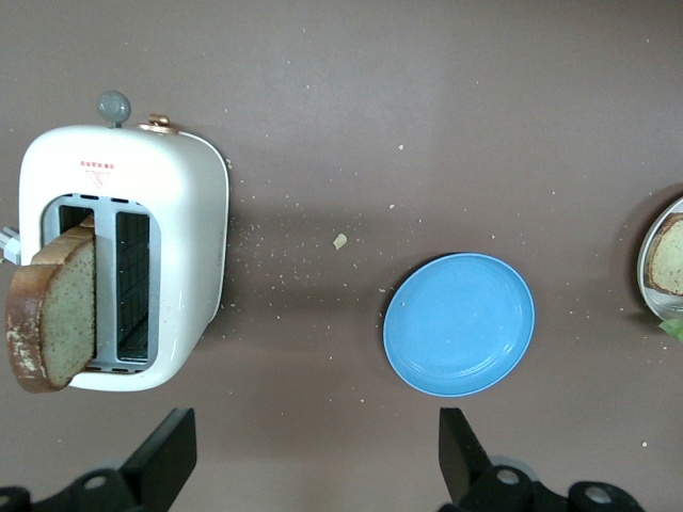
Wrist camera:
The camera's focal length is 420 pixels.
What's the approach distance from the fingertips to the slice seen at x=50, y=299? I need it in millimeters.
Answer:
107 mm
How far off is the blue plate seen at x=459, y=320 from the hand's fingertips? I need it in millimeters.
Answer:
410 mm
In this wrist-cam shot, is the toaster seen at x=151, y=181 on the left or the right side of the fingers?
Answer:
left
What is the depth gap between the gripper fingertips and the toaster, along the approach direction only? I need it in millimeters.
Answer:
157 mm
sideways move needed to align with the slice seen at x=50, y=299? I need it in millimeters.
Answer:
left 183 mm
